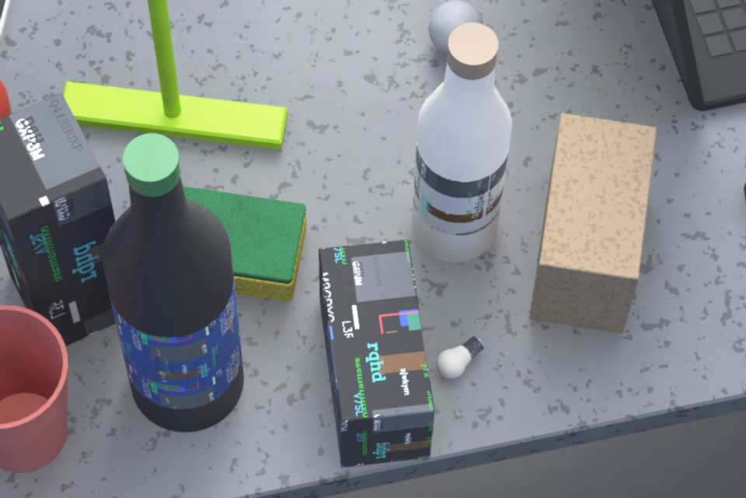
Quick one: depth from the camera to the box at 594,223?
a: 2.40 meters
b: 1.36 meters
b
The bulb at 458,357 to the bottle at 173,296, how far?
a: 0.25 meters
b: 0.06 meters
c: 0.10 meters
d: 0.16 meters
a
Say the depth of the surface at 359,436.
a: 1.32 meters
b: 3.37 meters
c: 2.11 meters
a
